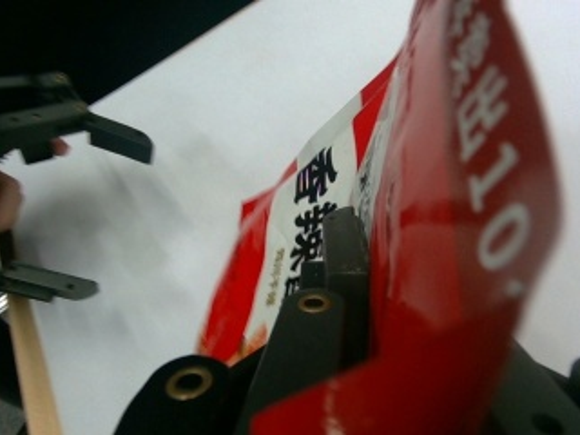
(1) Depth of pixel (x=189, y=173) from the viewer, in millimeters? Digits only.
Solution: 305
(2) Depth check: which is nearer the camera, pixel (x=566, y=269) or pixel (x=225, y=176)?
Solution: pixel (x=566, y=269)
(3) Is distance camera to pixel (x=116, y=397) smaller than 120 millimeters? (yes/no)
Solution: No
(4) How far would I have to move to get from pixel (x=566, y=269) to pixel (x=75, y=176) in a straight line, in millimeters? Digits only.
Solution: 358
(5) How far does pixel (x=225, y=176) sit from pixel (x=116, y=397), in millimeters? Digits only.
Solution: 154
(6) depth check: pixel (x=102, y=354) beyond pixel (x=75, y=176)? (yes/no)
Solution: No
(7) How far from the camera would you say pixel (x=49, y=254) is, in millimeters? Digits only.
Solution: 304
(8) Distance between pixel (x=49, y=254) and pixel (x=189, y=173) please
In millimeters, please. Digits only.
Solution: 117
